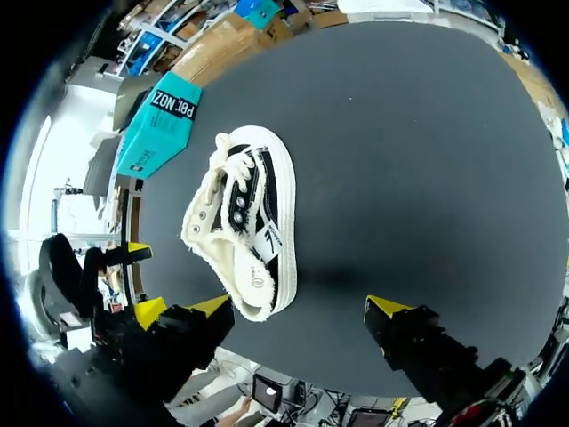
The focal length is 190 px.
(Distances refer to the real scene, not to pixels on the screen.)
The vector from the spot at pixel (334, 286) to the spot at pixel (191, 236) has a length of 179 mm.
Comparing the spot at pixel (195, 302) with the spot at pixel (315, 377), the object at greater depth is the spot at pixel (195, 302).
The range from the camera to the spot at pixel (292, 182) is 235 mm.
